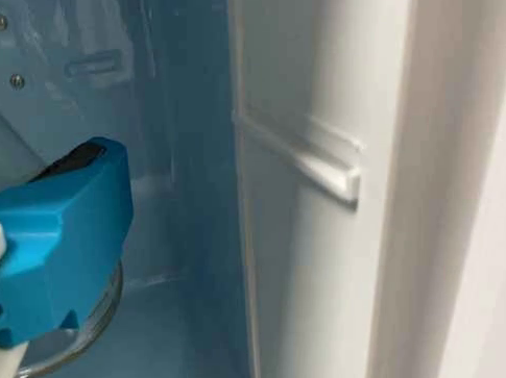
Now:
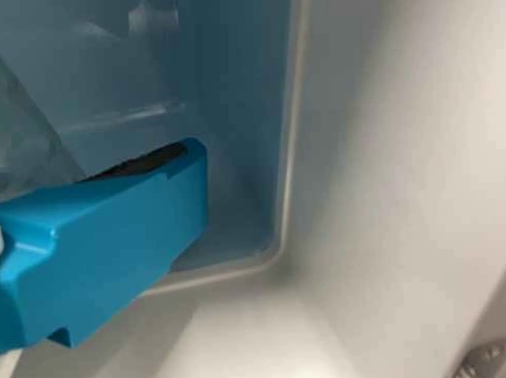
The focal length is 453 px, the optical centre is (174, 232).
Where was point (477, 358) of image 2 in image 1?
out of view
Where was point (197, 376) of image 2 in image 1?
out of view
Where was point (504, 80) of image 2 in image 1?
[331, 372]
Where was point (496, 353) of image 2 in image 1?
out of view
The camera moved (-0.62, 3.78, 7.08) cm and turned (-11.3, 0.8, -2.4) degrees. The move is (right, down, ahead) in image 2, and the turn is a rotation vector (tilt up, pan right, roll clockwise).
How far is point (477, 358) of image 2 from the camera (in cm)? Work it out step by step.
Match in image 1: out of view, so can't triangulate
Depth ≈ 9.2 cm
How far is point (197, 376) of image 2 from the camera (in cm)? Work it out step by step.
Match in image 1: out of view, so can't triangulate
Depth ≈ 14.2 cm
